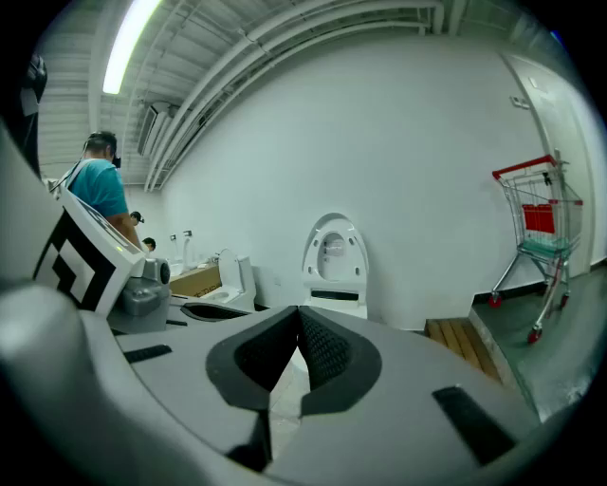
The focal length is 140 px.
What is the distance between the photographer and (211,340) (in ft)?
0.176

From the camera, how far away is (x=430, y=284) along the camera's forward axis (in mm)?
702

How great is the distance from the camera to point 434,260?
26.92 inches

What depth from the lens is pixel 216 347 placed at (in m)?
0.048
